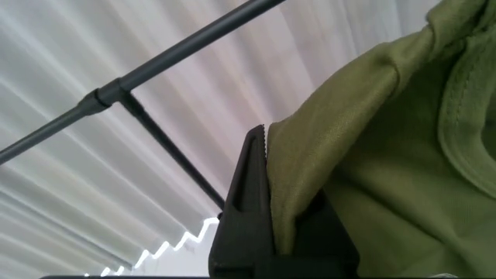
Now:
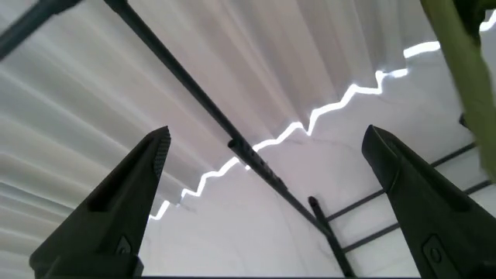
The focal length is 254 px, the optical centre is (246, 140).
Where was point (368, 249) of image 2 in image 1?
out of view
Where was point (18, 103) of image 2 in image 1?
[53, 136]
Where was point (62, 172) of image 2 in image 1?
[77, 198]
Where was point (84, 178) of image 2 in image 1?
[96, 206]
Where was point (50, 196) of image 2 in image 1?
[62, 218]
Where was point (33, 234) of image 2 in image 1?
[40, 250]
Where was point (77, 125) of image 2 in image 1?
[97, 160]
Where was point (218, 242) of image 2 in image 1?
out of view
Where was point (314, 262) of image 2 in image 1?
out of view
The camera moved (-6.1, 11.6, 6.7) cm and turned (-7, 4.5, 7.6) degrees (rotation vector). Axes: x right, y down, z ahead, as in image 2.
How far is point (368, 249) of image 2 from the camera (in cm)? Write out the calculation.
In image 1: out of view, so can't triangulate
Depth by eye ≈ 96.3 cm
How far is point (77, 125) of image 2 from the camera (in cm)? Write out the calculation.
In image 1: (97, 160)
Lens distortion: small
With the camera's turn undone = (97, 160) rotated by (7, -4.5, -7.6) degrees = (72, 151)
Disparity in y = 151 - 125 = 26 px
Pixels from centre = 151 - 140 = 11 px
Depth = (focal length · move down - pixels from centre · move ahead) / disparity = (254 · 11.6 - 11 · 6.7) / 26 = (2946.4 - 73.7) / 26 = 2872.7 / 26 = 110.5 cm
